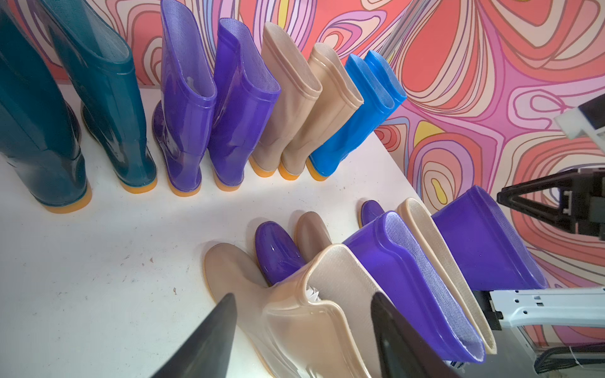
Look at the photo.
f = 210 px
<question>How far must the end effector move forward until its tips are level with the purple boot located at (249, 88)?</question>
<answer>About 232 mm</answer>
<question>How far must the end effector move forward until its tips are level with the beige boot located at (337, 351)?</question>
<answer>About 36 mm</answer>
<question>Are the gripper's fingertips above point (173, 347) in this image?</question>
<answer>Yes</answer>
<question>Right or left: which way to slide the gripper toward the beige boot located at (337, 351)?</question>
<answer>Right</answer>
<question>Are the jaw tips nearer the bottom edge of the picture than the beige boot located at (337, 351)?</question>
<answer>No</answer>
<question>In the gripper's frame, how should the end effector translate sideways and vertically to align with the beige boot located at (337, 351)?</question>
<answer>Right 28 mm, down 106 mm</answer>
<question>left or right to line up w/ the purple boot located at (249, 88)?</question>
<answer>Left</answer>
